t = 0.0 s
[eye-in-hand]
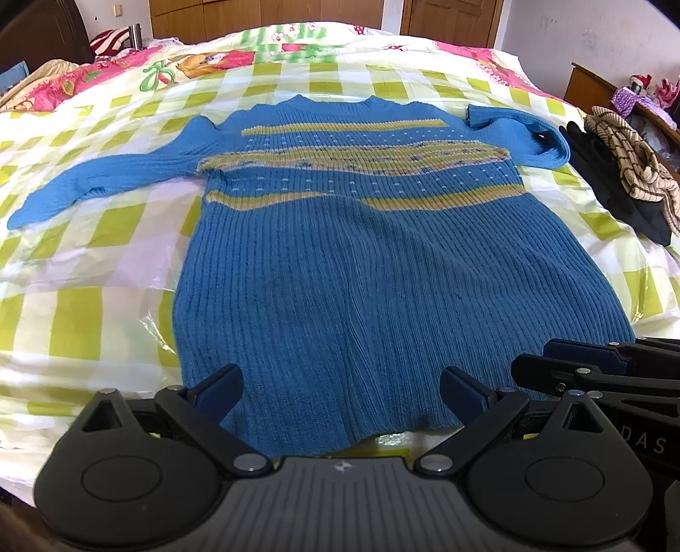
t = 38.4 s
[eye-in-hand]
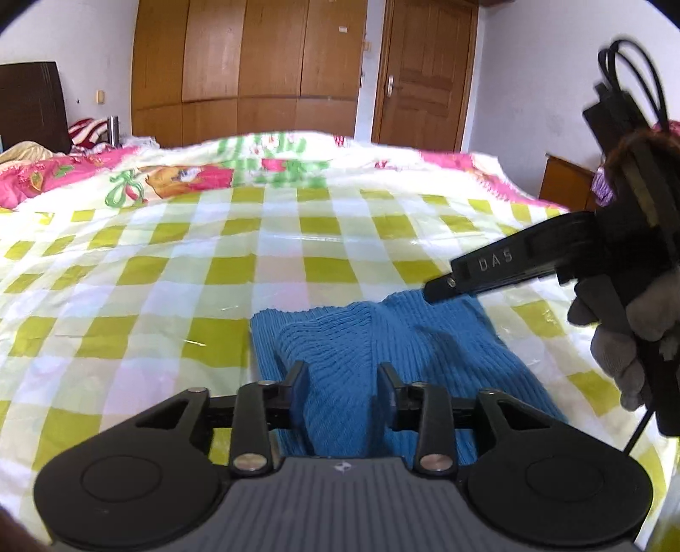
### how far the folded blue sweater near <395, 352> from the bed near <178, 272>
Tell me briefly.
Straight line: 25.4 cm.

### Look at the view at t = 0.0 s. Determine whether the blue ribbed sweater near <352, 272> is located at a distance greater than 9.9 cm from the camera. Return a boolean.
True

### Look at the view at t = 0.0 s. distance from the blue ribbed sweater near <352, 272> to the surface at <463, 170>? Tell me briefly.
They're about 20.3 cm apart.

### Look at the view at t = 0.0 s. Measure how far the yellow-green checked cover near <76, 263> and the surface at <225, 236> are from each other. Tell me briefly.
Close to 15.5 cm.

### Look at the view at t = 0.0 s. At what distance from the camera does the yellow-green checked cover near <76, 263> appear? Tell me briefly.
It's roughly 21.3 cm from the lens.

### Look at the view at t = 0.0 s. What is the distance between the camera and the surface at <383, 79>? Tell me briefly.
Looks like 48.3 cm.

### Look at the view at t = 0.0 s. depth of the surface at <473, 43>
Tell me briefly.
It's 205.9 cm away.

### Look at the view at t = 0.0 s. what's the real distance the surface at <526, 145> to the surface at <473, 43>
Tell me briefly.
That's roughly 287.6 cm.

